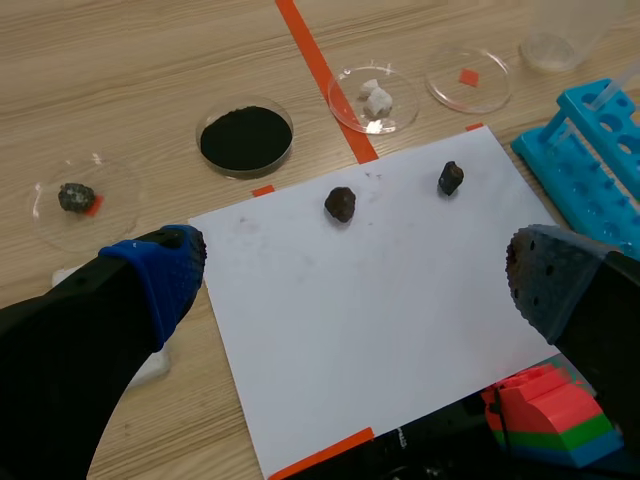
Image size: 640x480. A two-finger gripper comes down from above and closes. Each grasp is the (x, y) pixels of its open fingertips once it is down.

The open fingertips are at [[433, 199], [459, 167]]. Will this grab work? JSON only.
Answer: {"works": true}

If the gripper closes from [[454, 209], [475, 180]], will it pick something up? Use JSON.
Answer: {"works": false, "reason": "slips"}

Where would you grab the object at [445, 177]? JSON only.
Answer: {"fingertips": [[427, 173], [468, 194]]}

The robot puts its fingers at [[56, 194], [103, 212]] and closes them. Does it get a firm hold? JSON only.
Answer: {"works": true}

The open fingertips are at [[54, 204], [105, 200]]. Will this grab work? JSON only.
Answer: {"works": true}

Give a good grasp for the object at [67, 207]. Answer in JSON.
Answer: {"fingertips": [[54, 220], [104, 184]]}

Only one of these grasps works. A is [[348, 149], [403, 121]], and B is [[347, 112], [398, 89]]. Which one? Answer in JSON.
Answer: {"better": "B", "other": "misses"}

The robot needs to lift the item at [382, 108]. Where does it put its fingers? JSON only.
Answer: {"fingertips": [[354, 110], [391, 92]]}

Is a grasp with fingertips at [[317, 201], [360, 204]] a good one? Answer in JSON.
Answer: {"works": true}

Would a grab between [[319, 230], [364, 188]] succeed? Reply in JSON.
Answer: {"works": true}

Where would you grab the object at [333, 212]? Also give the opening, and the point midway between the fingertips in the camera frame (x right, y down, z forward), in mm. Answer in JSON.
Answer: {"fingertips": [[314, 187], [368, 227]], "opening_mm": 60, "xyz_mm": [15, -34, 336]}

